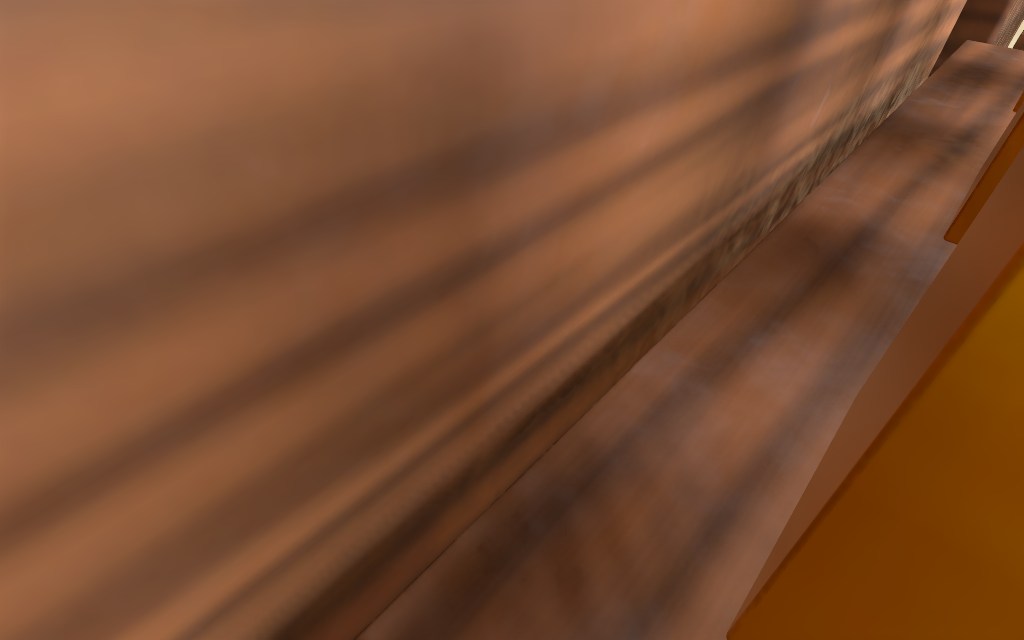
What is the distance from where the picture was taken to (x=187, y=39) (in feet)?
0.343

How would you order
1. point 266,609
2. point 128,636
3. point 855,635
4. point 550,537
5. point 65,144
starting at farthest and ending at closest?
point 550,537, point 266,609, point 128,636, point 855,635, point 65,144

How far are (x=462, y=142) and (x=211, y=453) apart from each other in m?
0.115

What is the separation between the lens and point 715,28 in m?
0.269

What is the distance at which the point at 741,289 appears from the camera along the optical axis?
0.377 m

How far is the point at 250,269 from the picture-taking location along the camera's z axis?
0.137 m

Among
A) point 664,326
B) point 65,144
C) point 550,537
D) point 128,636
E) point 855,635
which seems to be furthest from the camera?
point 664,326

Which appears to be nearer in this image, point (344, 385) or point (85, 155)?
point (85, 155)

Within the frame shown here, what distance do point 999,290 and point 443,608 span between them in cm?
20.3

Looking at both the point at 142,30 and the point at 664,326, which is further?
the point at 664,326

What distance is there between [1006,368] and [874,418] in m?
0.043

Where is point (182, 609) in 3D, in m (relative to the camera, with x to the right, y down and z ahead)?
(-0.103, 0.090, 0.175)

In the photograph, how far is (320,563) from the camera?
0.732ft

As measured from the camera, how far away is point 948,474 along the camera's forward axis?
9.5 cm

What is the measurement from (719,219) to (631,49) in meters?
0.231

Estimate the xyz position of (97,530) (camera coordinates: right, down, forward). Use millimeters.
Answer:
(-103, 52, 139)

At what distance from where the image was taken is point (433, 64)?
0.495ft

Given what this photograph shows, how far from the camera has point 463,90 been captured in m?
0.164

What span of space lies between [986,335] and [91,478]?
0.583 feet

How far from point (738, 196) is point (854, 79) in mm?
247

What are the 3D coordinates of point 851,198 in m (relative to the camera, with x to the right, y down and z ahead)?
(0.291, -0.104, 0.481)

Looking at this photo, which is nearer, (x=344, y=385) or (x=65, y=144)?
(x=65, y=144)

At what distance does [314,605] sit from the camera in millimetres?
235
